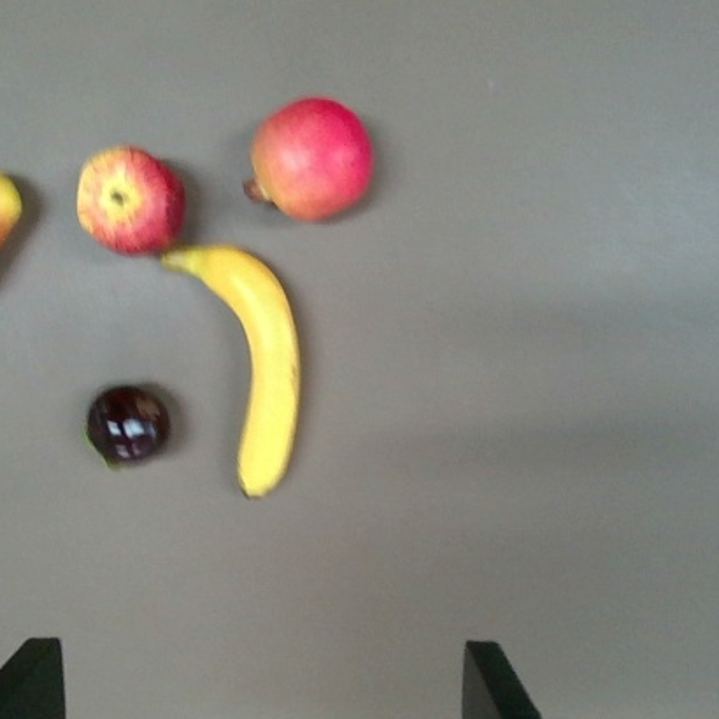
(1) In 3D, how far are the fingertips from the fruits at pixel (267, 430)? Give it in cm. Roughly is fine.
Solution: about 33 cm
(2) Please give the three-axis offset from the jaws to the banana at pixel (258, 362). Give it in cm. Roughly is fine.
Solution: 2 cm left, 7 cm up, 33 cm forward
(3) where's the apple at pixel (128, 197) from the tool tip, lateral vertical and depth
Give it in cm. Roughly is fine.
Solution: 10 cm left, 18 cm up, 29 cm forward
